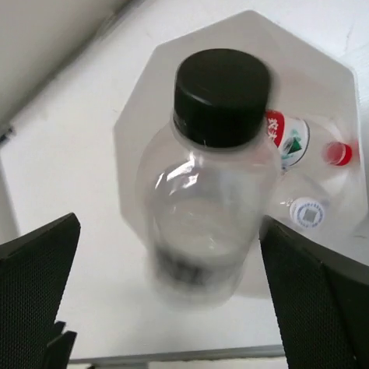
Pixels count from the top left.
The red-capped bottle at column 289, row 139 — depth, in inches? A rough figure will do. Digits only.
14

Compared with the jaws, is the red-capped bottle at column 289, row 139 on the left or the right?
right

